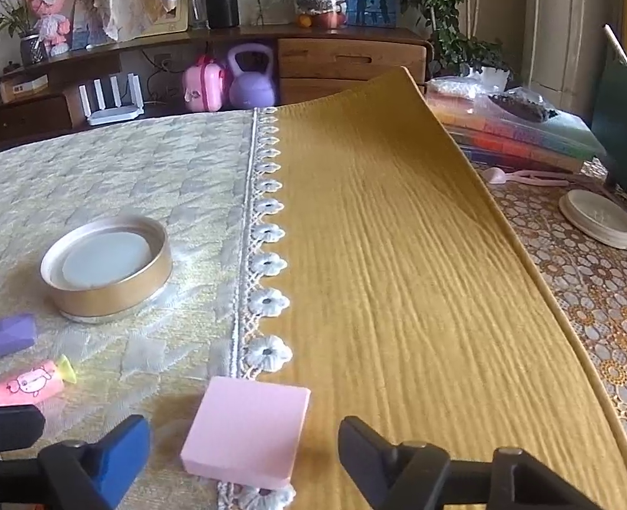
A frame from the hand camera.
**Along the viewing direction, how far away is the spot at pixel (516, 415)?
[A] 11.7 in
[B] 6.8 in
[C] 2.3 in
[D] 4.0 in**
[B]

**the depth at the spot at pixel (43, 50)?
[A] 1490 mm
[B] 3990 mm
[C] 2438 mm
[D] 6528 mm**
[A]

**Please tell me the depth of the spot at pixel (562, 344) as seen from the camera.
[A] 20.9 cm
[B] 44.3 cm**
[A]

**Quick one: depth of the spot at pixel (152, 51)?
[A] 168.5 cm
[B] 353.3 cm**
[A]

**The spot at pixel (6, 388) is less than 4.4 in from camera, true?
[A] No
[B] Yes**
[A]

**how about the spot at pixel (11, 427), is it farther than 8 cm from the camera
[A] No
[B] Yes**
[B]

